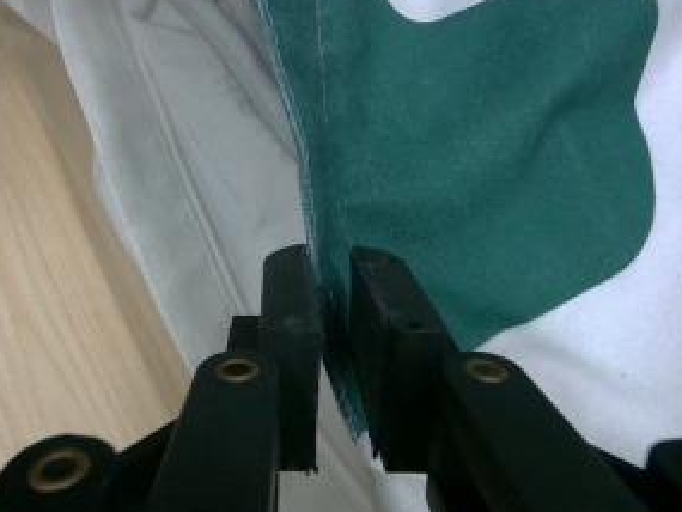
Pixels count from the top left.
At what distance from the camera does point (10, 238) appear in centimetres?
=> 17.9
Let me check the distance from point (111, 340) to point (10, 238). In centimetres, please.
=> 5.4
Give me the depth of point (111, 340). In centimetres, please.
=> 17.9
